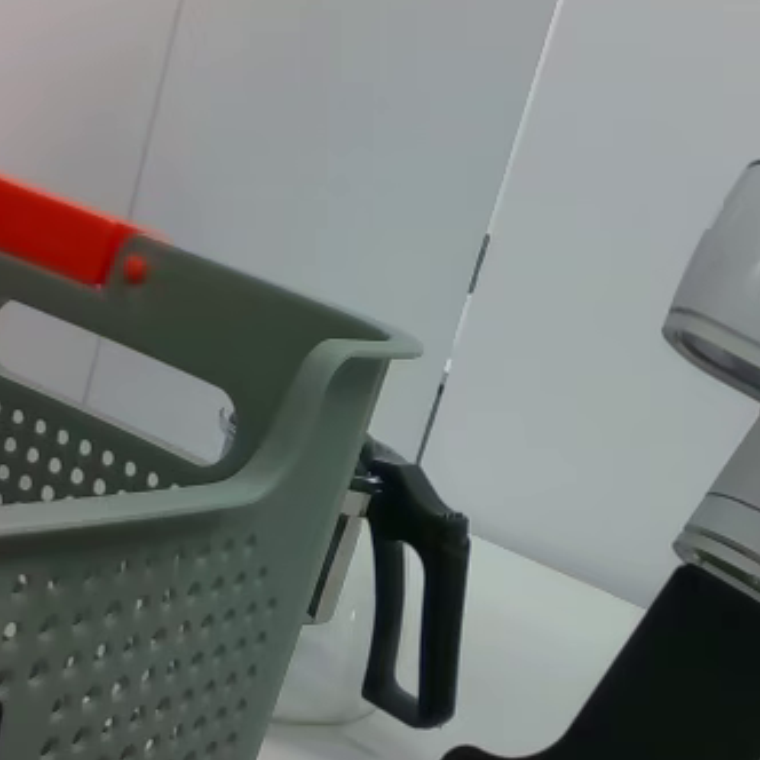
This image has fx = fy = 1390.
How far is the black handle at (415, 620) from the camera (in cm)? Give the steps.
Actual span ≈ 11.0 cm
Edge pixels: (414, 726), (417, 465)
Span in pixels = √((417 − 414)² + (726 − 465)²) = 261 px
Depth = focal length × actual span ÷ span in pixels = 1390 × 11.0 ÷ 261 = 58.6 cm
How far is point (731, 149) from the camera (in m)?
0.905
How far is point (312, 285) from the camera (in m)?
0.822
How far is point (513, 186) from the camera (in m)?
0.974
